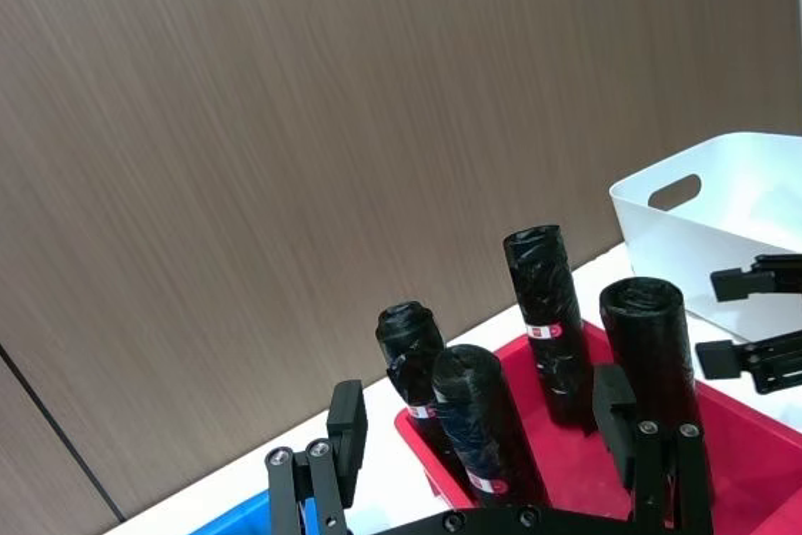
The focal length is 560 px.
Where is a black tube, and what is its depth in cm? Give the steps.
Location: (477, 413)
Edge pixels: (452, 442), (520, 418)
Size in the image = sqrt((520 - 452)^2 + (442 - 418)^2) = 72 px
Actual size: about 4.1 cm
Depth = focal length * actual size / size in the image = 560 * 4.1 / 72 = 31.9 cm
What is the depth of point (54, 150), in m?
0.44
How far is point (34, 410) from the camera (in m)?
0.46
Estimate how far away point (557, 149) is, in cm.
65.8
